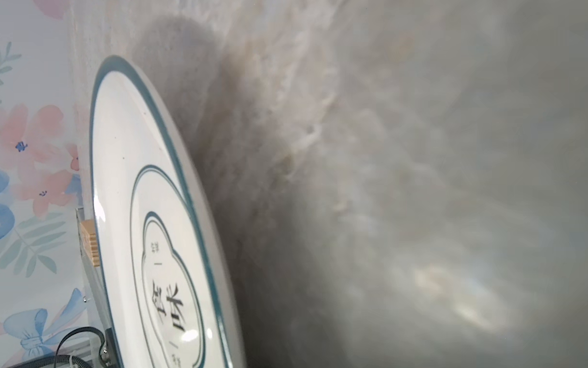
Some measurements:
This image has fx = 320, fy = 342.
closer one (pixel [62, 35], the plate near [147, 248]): The plate near [147, 248]
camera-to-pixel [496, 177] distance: 1.8 inches
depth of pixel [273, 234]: 3.2 inches
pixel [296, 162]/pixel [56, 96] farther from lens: Pixel [56, 96]
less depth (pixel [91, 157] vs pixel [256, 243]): Pixel [256, 243]
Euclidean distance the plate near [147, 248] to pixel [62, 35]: 13.6 inches
